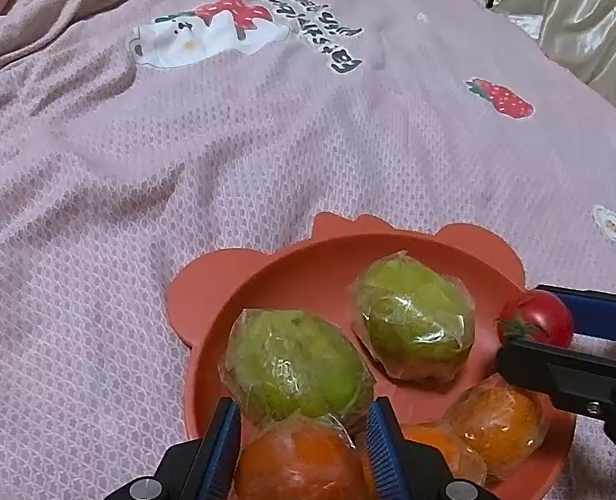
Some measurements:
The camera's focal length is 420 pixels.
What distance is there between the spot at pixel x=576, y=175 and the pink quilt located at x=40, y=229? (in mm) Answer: roughly 341 millimetres
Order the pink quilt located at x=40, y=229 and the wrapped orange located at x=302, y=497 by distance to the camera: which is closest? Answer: the wrapped orange
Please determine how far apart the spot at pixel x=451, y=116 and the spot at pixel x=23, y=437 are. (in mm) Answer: roughly 309 millimetres
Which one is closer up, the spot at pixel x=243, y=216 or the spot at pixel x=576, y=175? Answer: the spot at pixel x=243, y=216
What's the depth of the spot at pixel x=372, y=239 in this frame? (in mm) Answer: roughly 182 millimetres
